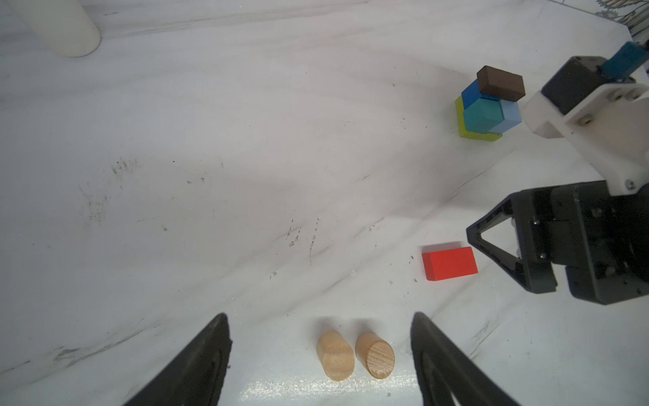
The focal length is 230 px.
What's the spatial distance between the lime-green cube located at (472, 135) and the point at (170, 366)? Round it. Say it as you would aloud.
Forty centimetres.
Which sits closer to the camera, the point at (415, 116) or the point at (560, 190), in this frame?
The point at (560, 190).
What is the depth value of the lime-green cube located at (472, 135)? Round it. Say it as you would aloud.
Thirty-three centimetres.
